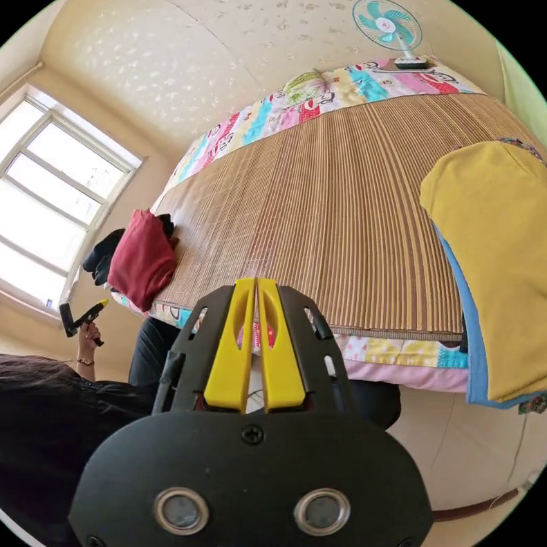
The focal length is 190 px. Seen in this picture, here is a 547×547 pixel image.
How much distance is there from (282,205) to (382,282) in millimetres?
394

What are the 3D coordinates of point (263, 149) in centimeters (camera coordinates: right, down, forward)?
(-4.0, -62.2, 87.0)

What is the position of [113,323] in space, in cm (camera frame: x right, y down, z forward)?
(-172.3, 52.7, 159.3)

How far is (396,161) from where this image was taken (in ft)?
1.488

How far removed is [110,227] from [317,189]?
2.149 m

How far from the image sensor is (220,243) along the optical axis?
702 mm

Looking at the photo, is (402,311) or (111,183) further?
(111,183)

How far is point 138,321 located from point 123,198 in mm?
1408

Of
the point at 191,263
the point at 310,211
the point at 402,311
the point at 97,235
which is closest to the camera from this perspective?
the point at 402,311

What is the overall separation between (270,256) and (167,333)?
595 mm

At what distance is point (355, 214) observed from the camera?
1.514 ft

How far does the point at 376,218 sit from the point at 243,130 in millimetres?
1217

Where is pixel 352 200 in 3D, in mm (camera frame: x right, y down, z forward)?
(214, -195, 485)

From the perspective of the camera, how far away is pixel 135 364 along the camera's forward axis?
2.139 ft

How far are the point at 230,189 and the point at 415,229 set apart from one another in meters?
0.760

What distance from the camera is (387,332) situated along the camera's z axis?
1.050ft

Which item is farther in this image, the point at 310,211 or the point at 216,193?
the point at 216,193

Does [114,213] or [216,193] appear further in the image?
[114,213]

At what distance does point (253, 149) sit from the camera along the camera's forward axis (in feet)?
3.044

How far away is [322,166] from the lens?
600mm

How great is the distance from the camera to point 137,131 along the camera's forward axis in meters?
1.573

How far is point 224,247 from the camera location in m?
0.682

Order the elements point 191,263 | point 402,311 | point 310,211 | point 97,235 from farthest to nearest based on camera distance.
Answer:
point 97,235
point 191,263
point 310,211
point 402,311
